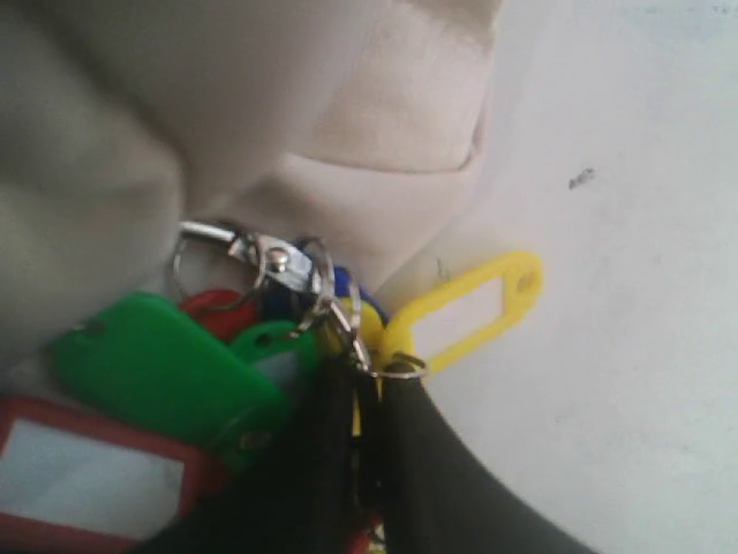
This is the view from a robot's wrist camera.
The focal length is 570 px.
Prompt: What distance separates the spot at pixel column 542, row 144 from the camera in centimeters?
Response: About 14.6 cm.

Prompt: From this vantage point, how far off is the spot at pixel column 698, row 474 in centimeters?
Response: Estimated at 16.7 cm.

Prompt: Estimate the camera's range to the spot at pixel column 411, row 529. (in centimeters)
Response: 6.6 cm or so.

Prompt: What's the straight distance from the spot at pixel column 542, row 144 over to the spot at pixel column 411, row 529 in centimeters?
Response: I get 10.7 cm.

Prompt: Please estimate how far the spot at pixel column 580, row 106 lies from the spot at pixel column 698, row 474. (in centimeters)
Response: It's about 11.2 cm.

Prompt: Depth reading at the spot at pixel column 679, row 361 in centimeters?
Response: Somewhere near 16.0 cm.

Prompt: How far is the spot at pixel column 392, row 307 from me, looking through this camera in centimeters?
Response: Close to 14.7 cm.

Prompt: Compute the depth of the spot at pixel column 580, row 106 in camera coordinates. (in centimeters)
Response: Maybe 14.6 cm.

